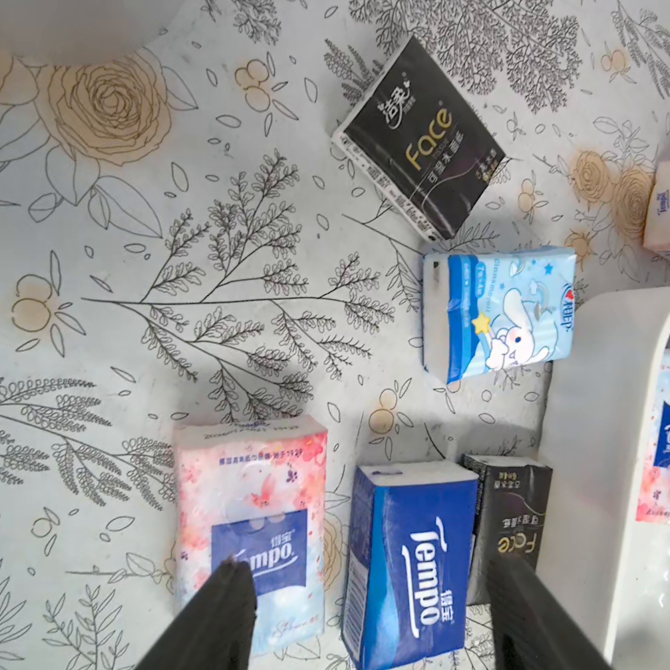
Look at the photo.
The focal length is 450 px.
What does the light blue cartoon packet measure lengthwise?
[A] 7.3 cm
[B] 10.4 cm
Answer: [A] 7.3 cm
teleop here, will the light blue cartoon packet fit between the pads at 9 cm open?
[A] No
[B] Yes
Answer: [B] Yes
From this vantage point, how far off is the light blue cartoon packet?
[A] 29.2 cm
[B] 19.6 cm
Answer: [B] 19.6 cm
